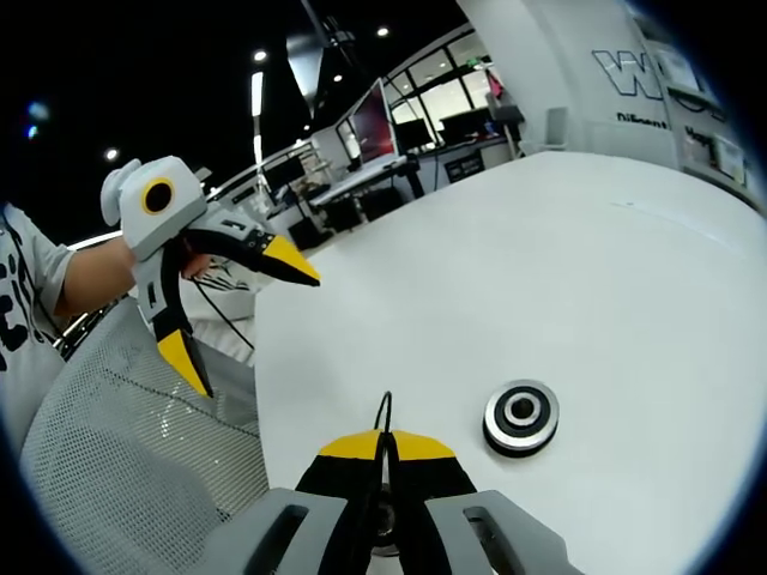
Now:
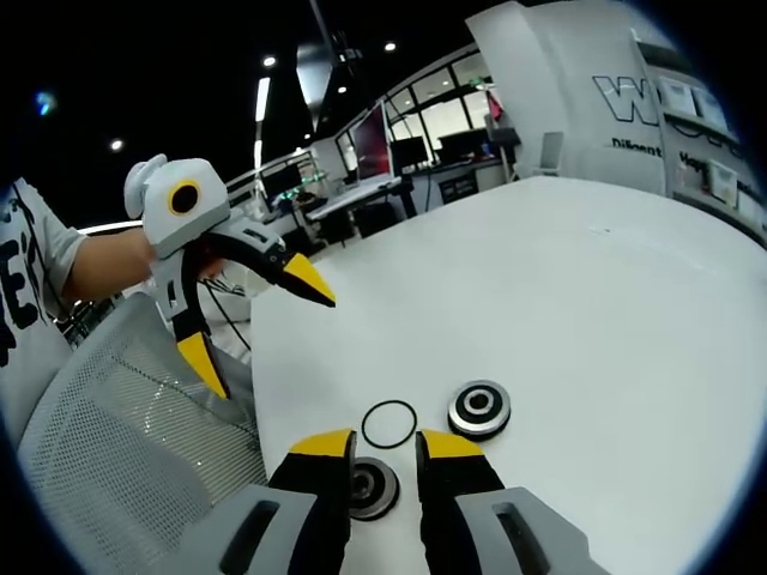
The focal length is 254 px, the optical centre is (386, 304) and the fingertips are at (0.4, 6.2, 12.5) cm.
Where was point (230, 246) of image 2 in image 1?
[210, 239]
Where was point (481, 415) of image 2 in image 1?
[525, 426]
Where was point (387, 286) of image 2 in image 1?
[397, 270]
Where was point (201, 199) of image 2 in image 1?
[175, 195]
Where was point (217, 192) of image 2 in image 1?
[191, 187]
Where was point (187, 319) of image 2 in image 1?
[167, 318]
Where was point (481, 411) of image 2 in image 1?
[525, 421]
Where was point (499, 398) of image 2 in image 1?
[546, 403]
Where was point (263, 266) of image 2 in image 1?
[243, 254]
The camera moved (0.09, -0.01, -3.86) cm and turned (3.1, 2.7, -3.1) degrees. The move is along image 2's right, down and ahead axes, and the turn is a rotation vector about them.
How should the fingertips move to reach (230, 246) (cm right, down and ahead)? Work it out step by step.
In image 1: (210, 239)
Lens distortion: too large to triangulate
Depth ~ 17.5 cm
Right of the camera ~ -12.6 cm
Down from the camera ~ -4.8 cm
Offset = (right, down, depth) - fingertips = (-12.6, -4.8, 17.5) - (0.4, 6.2, 12.5) = (-13.0, -11.0, 5.0) cm
Between the fingers? no
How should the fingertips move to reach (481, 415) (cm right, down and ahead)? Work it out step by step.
In image 1: (525, 426)
Lens distortion: too large to triangulate
Depth ~ 13.8 cm
Right of the camera ~ 5.8 cm
Down from the camera ~ 6.8 cm
Offset = (right, down, depth) - fingertips = (5.8, 6.8, 13.8) - (0.4, 6.2, 12.5) = (5.4, 0.6, 1.3) cm
Between the fingers? no
